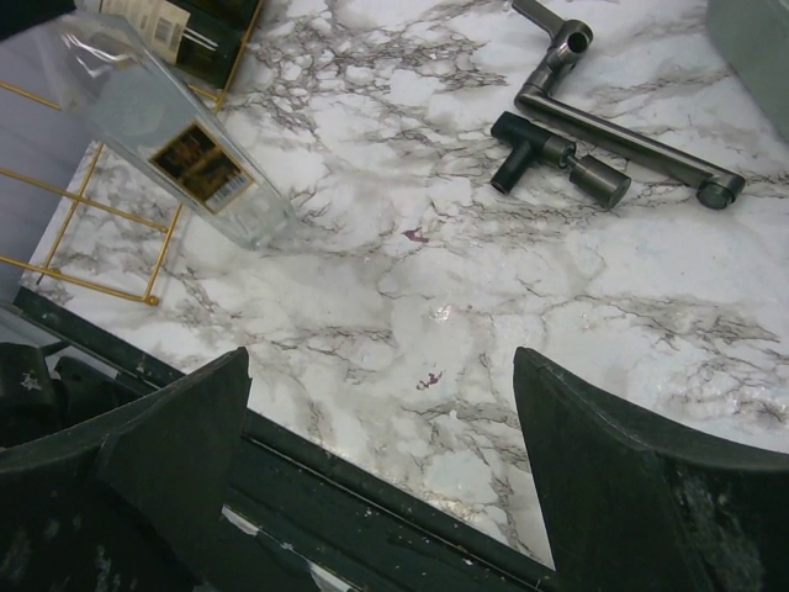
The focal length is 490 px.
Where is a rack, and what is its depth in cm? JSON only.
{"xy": [78, 197], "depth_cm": 63.2}
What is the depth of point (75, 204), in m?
0.638
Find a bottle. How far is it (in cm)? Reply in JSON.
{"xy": [105, 77], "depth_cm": 29.9}
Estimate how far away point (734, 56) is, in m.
0.372
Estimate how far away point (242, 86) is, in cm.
58.6
